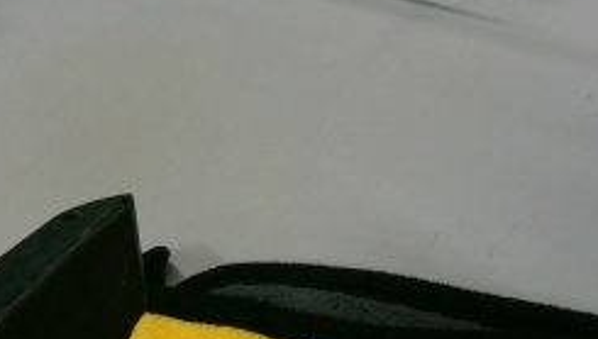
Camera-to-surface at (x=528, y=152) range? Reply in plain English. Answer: The surface at (x=528, y=152) sits about 183 mm away.
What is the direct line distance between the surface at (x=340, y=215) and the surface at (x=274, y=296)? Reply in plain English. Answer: Roughly 39 mm.
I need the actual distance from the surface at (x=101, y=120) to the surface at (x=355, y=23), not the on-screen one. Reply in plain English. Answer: Approximately 138 mm.
